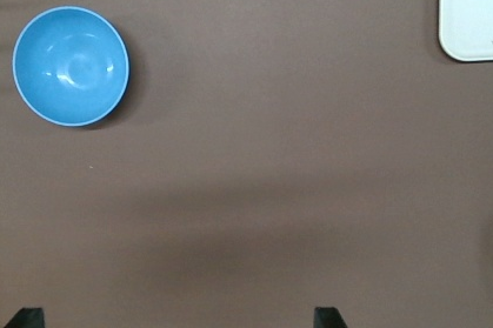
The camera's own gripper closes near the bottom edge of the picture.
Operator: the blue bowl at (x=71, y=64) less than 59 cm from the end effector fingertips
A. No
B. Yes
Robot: B. Yes
